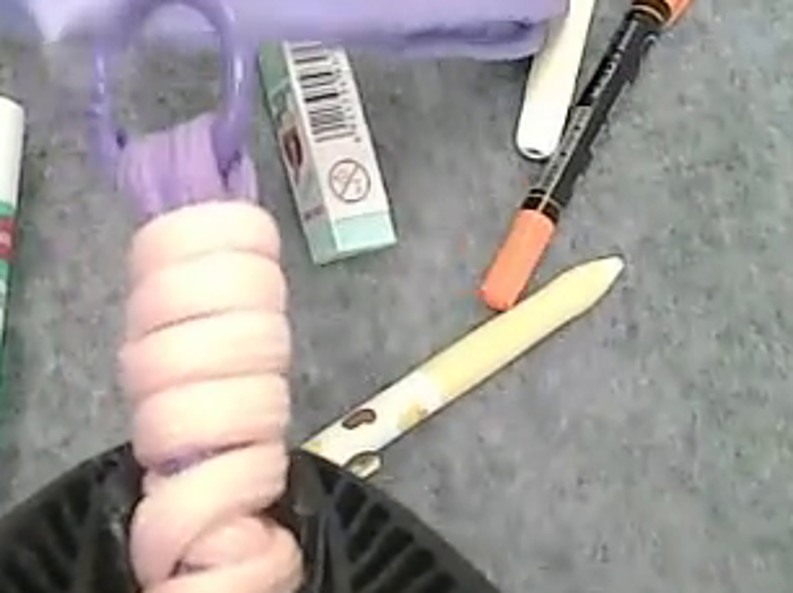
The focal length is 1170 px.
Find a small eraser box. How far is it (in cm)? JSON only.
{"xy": [330, 154], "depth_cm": 26.2}
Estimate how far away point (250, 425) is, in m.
0.117
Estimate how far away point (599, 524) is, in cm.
29.5
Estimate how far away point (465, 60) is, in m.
0.300
